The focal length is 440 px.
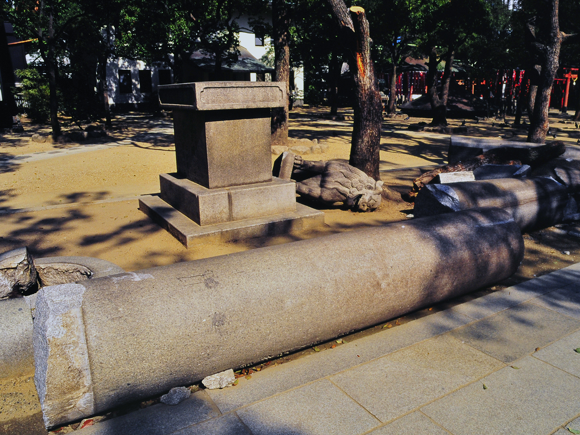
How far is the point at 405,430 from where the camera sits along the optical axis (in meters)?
2.39

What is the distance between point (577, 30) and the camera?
19278mm

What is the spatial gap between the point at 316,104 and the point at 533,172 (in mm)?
29593

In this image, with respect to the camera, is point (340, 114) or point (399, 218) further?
point (340, 114)

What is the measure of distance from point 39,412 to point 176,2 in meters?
16.4

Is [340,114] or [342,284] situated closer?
[342,284]

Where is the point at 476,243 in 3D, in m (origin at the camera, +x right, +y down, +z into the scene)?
(1.66, 0.23, 3.90)

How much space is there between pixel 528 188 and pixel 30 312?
589 cm

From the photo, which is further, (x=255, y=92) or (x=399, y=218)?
(x=399, y=218)

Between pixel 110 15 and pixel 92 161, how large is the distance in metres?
6.81

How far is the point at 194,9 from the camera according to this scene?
644 inches

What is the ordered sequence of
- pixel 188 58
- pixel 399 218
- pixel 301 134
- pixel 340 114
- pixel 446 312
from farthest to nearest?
pixel 340 114
pixel 188 58
pixel 301 134
pixel 399 218
pixel 446 312

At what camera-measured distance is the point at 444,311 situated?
12.6ft

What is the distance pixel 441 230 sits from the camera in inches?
150

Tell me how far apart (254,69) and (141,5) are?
512 inches

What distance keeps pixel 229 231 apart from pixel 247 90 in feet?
5.81

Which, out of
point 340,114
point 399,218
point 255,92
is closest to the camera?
point 255,92

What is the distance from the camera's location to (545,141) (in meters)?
13.9

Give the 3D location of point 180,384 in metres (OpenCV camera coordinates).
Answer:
(-0.67, 1.02, 2.67)

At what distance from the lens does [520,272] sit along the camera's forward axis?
481 cm

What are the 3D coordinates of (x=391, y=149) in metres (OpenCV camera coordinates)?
(3.13, -2.10, 13.56)

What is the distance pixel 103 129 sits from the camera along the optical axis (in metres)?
17.0

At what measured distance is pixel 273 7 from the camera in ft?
43.6
